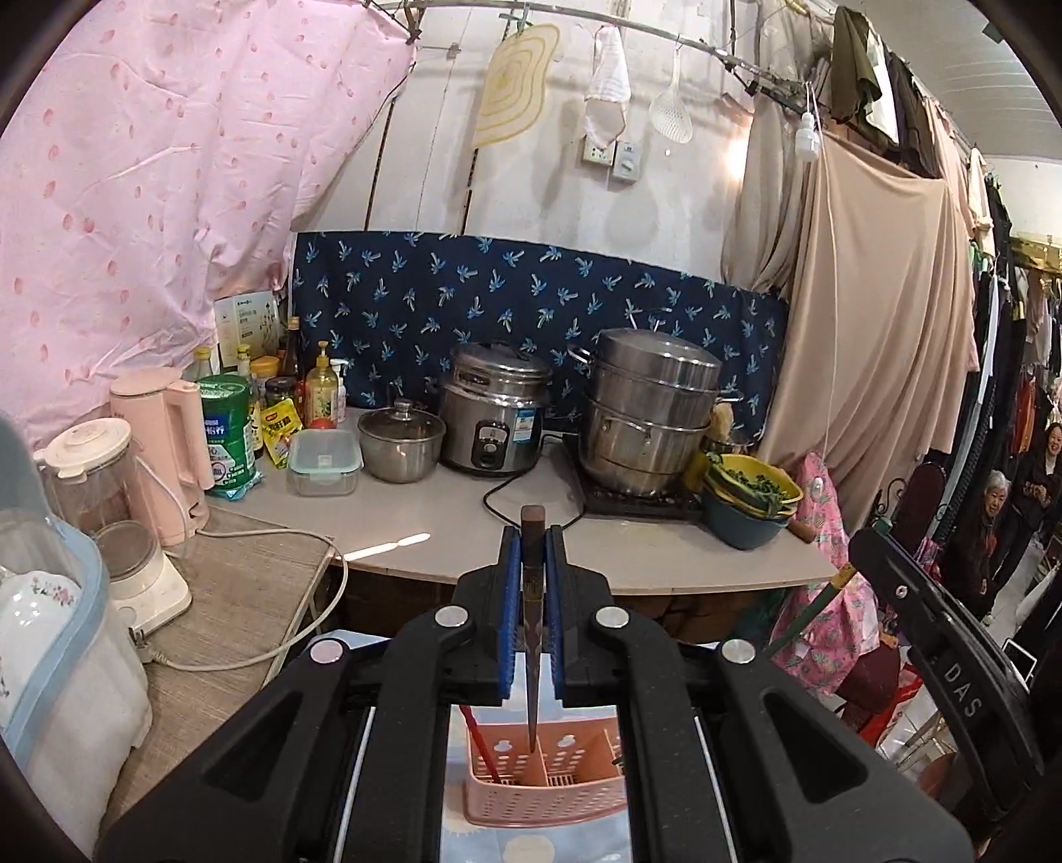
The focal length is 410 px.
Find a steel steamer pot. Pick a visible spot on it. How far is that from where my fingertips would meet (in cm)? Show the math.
Where the fingertips would meet: at (531, 536), depth ≈ 13.1 cm
Steel steamer pot: at (654, 385), depth ≈ 74.6 cm
Ahead = object depth − fingertip depth = 74.6 − 13.1 = 61.5 cm
Right of the fingertips ≈ 23.2 cm
Down from the fingertips ≈ -12.0 cm
Straight-line distance = √(ahead² + right² + down²) = √(61.5² + 23.2² + (-12.0)²) = 66.8 cm
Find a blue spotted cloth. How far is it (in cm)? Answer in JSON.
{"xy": [392, 301], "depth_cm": 101.1}
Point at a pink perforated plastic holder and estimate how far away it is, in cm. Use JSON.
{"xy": [569, 780], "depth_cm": 33.3}
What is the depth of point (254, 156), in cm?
56.9
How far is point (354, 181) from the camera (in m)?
0.949
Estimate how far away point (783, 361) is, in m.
1.027
